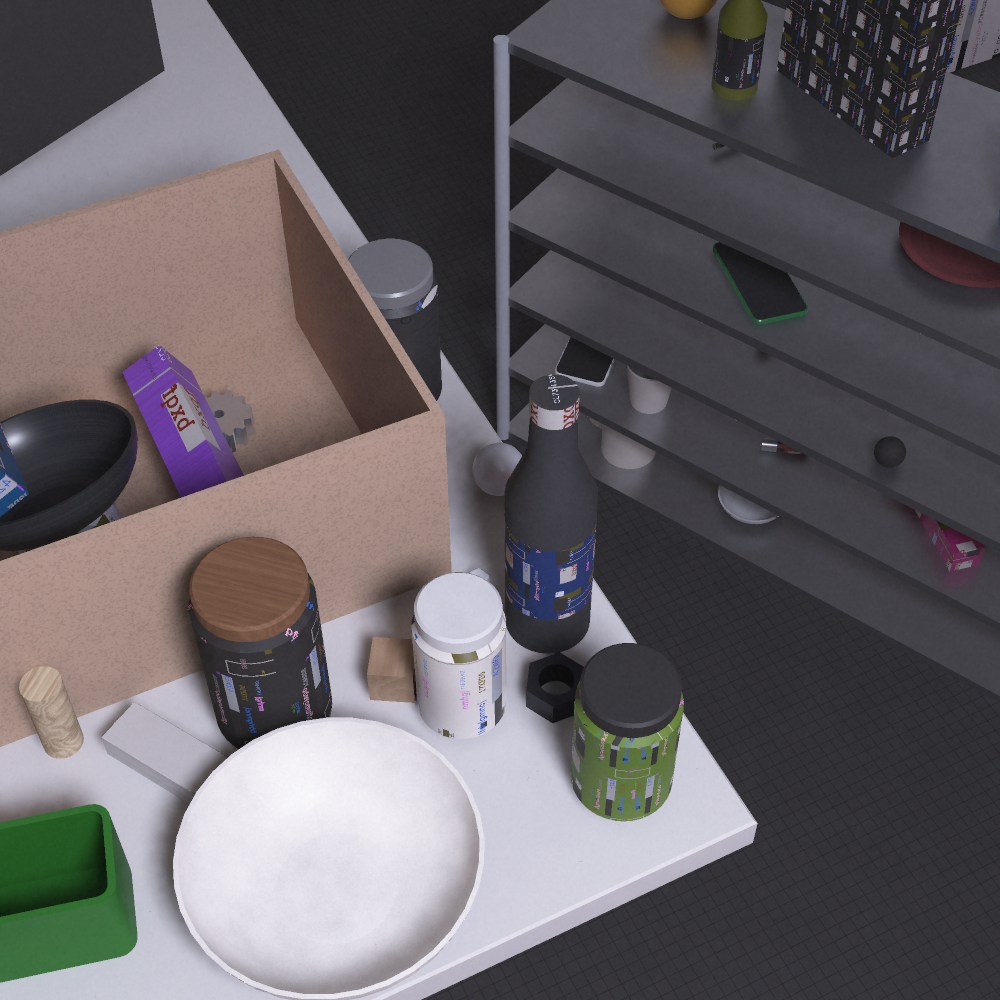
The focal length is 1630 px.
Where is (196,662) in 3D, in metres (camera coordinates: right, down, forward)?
(-0.208, 0.111, 1.113)

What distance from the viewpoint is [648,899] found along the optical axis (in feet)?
6.581

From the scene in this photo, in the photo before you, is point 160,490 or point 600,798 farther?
point 160,490

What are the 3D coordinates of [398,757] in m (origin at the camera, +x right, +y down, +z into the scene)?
(-0.065, 0.164, 1.036)

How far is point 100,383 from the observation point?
4.243 ft

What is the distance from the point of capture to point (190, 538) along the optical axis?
40.12 inches

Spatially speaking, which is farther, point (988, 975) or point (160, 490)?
point (988, 975)

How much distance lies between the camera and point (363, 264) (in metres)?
1.189

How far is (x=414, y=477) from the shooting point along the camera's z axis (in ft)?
3.528

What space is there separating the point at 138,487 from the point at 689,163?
1032 mm

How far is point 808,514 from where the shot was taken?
219.9 cm

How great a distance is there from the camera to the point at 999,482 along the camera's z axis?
2052 millimetres

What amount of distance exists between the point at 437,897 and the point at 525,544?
227 millimetres

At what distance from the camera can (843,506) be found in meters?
2.208

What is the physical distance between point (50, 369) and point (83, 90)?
26.4 cm

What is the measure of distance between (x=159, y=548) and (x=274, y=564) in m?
0.076
